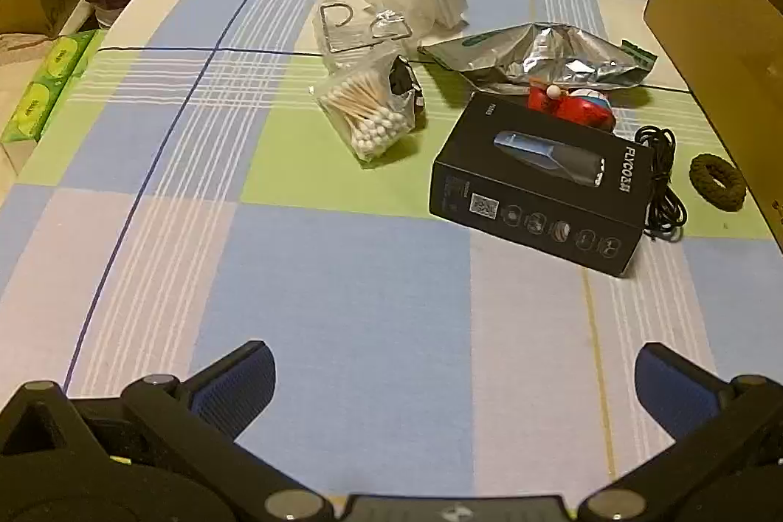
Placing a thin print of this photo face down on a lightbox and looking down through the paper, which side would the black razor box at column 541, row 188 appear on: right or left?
left
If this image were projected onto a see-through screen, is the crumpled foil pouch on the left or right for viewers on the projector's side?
right
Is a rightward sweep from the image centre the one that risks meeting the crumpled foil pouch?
yes
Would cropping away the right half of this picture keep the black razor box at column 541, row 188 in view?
no
